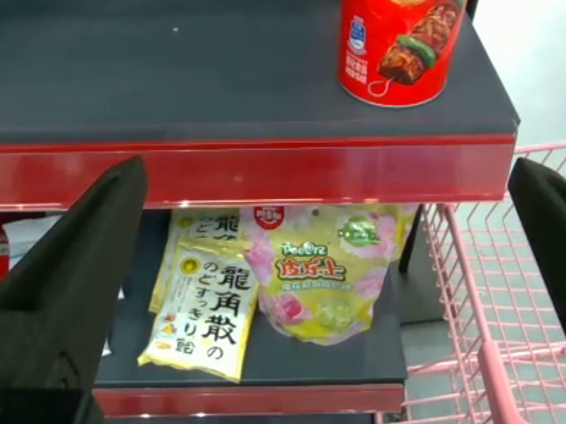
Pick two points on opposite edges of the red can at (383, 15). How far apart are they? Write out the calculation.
Real size ≈ 6.1 cm
Endpoints: (342, 13), (459, 19)
Size in pixels = √((459 − 342)² + (19 − 13)²) = 117 px
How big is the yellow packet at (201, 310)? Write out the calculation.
Real size ≈ 18.0 cm
Endpoints: (189, 368), (216, 241)
Size in pixels = √((216 − 189)² + (368 − 241)²) = 130 px
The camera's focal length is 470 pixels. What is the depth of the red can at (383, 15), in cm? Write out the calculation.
Depth = focal length × real size ÷ size in pixels = 470 × 6.1 ÷ 117 = 24.5 cm
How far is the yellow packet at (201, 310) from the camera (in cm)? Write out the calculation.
Depth = focal length × real size ÷ size in pixels = 470 × 18.0 ÷ 130 = 65.1 cm
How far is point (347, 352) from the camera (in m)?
0.600
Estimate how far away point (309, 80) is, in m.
0.297
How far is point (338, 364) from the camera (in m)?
0.592
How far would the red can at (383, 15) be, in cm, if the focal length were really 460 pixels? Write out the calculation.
Depth = focal length × real size ÷ size in pixels = 460 × 6.1 ÷ 117 = 24.0 cm
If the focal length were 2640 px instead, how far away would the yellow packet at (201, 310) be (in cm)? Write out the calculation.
Depth = focal length × real size ÷ size in pixels = 2640 × 18.0 ÷ 130 = 365.5 cm
